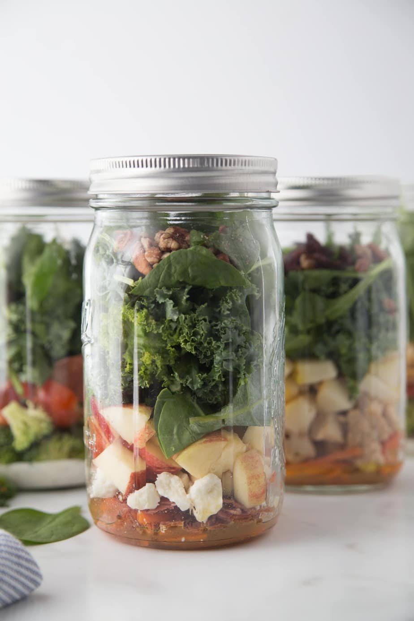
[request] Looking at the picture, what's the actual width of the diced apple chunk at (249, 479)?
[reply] 0.015 m.
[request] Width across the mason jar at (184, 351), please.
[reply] 0.092 m.
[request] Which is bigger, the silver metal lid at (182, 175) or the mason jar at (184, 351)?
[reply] The mason jar.
